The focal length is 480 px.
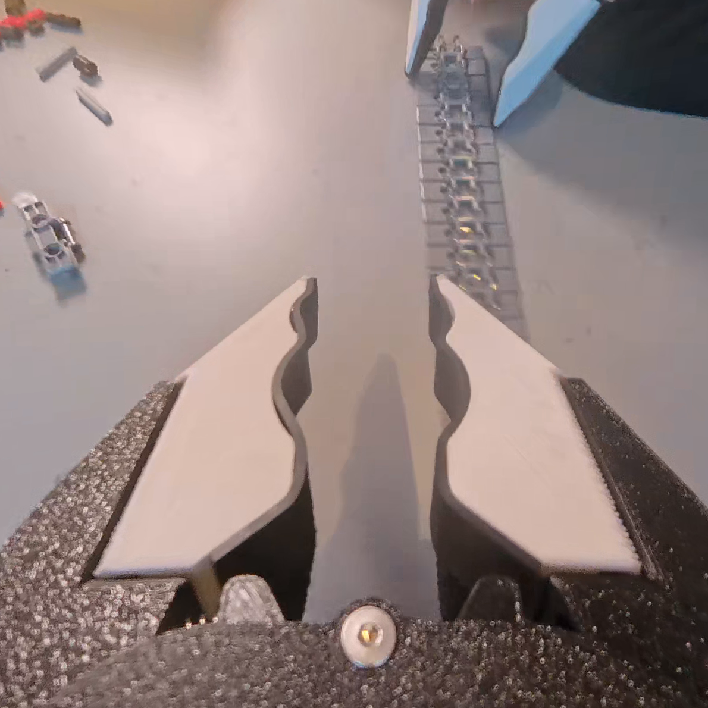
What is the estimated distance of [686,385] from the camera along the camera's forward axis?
0.190 meters

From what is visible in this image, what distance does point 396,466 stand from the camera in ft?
0.584

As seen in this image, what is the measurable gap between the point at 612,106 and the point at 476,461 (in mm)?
258

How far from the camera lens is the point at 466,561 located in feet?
0.244

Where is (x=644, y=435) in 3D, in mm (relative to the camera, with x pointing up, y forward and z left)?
(-31, 183, -114)

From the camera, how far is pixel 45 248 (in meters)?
0.199

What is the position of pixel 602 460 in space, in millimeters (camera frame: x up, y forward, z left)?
(-17, 77, -41)

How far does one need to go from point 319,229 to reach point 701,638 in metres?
0.191

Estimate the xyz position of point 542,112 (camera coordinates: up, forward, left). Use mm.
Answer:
(129, 244, -101)

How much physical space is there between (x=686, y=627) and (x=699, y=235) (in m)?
0.224

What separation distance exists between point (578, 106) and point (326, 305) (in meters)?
0.180

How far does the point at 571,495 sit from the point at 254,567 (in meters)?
0.048

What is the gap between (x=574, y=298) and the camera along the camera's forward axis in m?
0.204

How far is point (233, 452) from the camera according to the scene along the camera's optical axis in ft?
0.267

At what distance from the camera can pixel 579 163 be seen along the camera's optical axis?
232 millimetres

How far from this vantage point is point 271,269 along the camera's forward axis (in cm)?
20.7

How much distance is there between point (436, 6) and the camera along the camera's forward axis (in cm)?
22.1

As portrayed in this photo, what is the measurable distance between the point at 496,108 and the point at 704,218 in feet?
0.378
